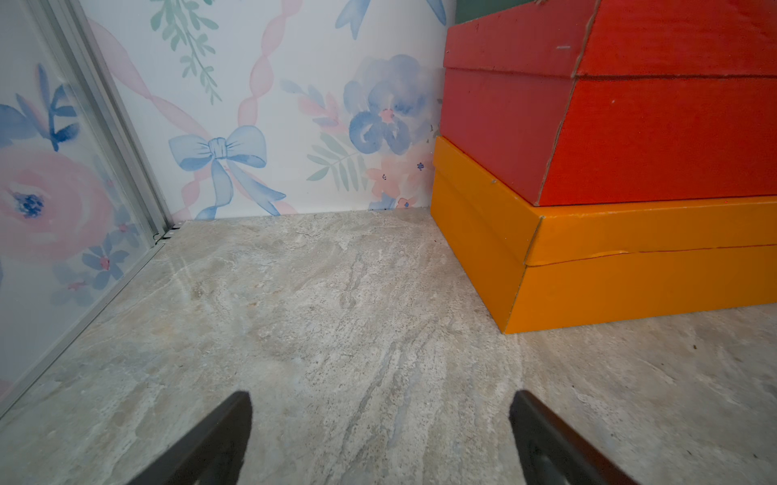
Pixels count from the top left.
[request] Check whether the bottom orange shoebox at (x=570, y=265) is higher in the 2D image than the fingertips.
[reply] Yes.
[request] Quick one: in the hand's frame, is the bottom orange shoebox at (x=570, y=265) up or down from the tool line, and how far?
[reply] It's 2.2 cm down in the gripper's frame.
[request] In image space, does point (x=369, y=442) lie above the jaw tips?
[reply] No.
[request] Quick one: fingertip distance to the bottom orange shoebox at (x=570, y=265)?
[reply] Around 19.5 cm, I'd say.
